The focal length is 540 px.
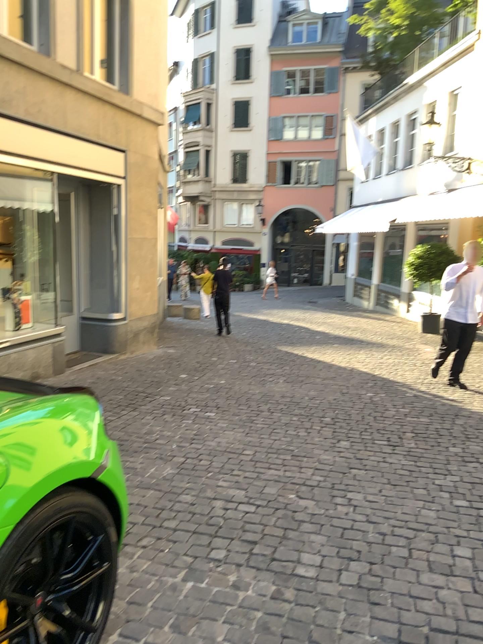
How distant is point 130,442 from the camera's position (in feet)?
13.3

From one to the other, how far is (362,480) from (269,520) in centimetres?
94

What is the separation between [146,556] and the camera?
2.59 meters

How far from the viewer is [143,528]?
2.85m

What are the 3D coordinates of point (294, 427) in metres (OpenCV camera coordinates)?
(0.46, 0.96, 4.55)

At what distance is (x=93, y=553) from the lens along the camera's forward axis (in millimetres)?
1901

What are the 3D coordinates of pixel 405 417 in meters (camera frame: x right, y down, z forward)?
(1.49, 0.93, 4.86)

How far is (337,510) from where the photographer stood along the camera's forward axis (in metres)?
3.16

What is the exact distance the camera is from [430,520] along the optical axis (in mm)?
3016

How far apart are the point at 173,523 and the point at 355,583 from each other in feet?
3.35

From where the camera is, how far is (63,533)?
1.72 m

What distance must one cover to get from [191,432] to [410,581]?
224 cm

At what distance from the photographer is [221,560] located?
101 inches

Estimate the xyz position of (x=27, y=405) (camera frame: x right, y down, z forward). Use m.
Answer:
(-0.72, 0.31, 1.82)

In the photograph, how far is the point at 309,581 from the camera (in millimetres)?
2418
